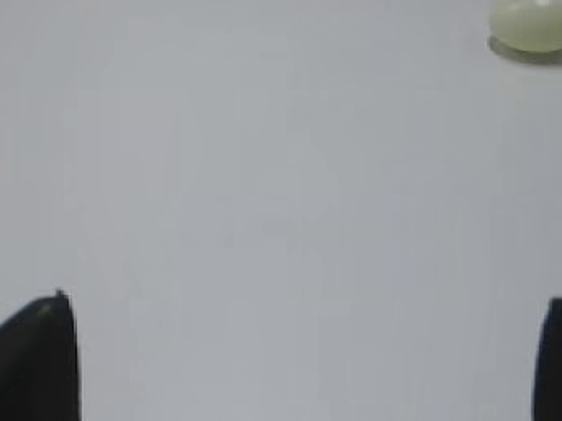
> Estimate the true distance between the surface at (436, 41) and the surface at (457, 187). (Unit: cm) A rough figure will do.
My estimate is 13 cm.
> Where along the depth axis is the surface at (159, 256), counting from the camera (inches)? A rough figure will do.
About 17 in from the camera.
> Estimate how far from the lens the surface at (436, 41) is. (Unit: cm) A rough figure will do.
53 cm.
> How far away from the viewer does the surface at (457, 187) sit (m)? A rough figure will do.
I'd estimate 0.45 m.
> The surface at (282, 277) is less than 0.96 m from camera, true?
Yep.
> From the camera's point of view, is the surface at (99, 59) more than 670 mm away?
Nope.
